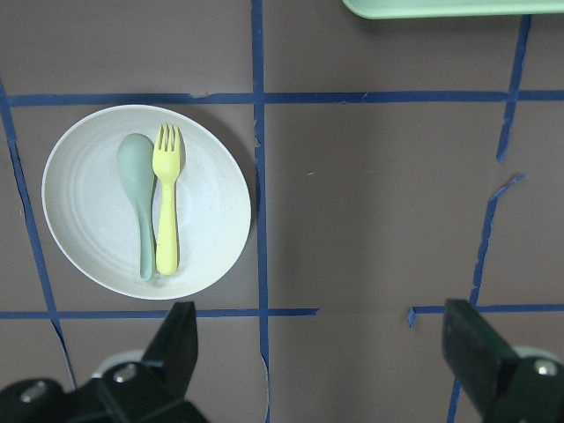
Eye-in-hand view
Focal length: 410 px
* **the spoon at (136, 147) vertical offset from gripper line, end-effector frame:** 4.9 cm up
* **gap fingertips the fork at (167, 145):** 27.8 cm
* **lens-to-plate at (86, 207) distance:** 41.5 cm
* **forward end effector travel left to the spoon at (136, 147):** 24.0 cm
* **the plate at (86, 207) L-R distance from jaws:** 22.1 cm to the left
